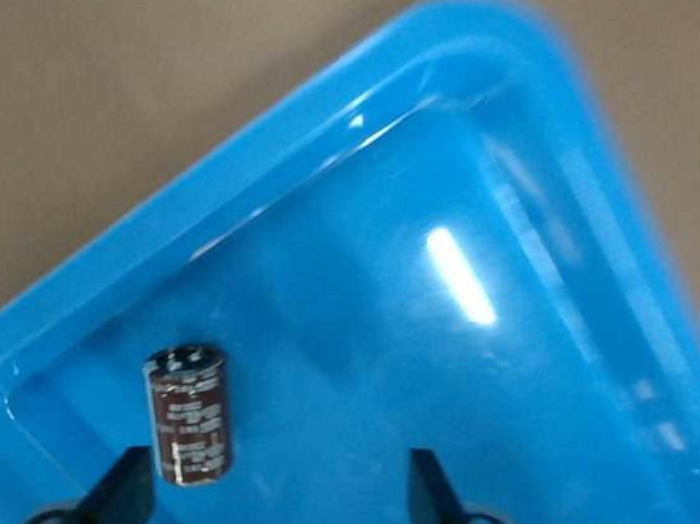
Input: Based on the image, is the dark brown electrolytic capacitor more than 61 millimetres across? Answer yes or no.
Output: No
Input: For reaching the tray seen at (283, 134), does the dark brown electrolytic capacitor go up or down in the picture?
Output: up
